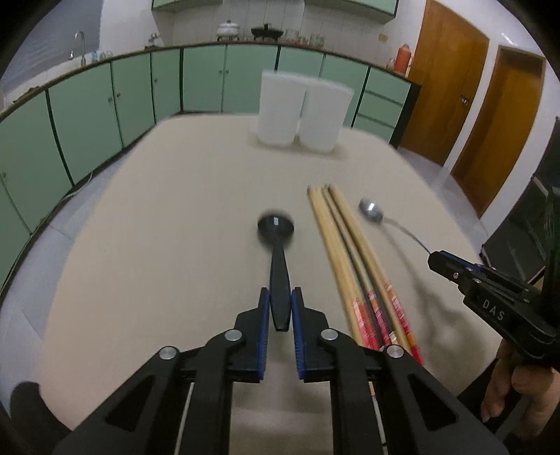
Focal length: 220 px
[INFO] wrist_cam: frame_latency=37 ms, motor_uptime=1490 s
### the depth at the point at [244, 245]? Reply in plain English.
As far as I can tell, the point at [244, 245] is 20.5 cm from the camera.

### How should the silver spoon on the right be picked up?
Grip it by its thin handle.

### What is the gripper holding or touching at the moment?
The gripper seems to have the handle of a black spoon between its fingers.

### Determine whether the point at [152, 86] is positioned farther from the camera than the beige table located at [168, 217].
yes

### Could you check if the point at [438, 118] is closer to the camera than 300 cm?
yes

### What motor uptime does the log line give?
1490 s

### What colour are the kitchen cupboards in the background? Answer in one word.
Green

